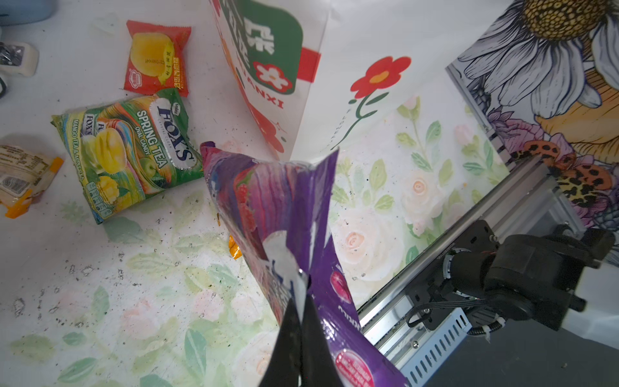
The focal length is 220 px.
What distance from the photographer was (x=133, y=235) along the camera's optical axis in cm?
28.1

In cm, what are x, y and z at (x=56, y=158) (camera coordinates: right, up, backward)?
(-30.5, 3.2, -27.0)

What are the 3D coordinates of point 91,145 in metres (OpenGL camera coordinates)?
(-0.254, 0.046, -0.262)

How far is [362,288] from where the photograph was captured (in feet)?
1.087

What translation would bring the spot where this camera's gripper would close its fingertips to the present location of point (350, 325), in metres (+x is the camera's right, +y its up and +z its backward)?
(0.024, -0.012, -0.010)

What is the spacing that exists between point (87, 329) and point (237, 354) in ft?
0.579

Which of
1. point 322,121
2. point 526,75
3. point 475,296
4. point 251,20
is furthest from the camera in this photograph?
point 526,75

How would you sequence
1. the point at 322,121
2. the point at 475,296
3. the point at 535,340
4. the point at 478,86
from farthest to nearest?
the point at 478,86 > the point at 535,340 > the point at 475,296 > the point at 322,121

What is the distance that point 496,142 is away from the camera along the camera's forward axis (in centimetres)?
46.1

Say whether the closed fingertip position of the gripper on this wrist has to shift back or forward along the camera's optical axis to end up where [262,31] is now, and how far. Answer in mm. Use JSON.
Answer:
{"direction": "forward", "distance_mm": 21}

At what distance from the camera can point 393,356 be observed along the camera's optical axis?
0.323m

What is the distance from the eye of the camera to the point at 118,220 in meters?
0.281

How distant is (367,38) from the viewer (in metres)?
0.111

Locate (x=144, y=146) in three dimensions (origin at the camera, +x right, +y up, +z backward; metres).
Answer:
(-0.196, 0.046, -0.270)

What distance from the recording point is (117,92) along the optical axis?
0.308 metres

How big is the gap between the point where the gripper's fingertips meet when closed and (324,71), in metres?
0.114

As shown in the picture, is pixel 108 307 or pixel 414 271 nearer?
pixel 108 307

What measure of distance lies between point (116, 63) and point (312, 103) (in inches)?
13.42

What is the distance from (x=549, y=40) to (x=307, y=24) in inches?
20.90

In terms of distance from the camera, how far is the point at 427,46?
145 millimetres

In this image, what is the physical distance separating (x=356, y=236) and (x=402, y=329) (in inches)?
5.85

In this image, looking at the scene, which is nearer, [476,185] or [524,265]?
[524,265]

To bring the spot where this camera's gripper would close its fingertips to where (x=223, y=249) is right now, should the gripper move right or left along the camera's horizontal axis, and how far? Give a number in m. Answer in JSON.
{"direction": "left", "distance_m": 0.107}

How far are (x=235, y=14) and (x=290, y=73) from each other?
46 millimetres

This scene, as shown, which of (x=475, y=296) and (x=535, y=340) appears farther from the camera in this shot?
(x=535, y=340)

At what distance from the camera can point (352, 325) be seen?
0.344ft

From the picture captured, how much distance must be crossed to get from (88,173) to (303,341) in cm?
32.4
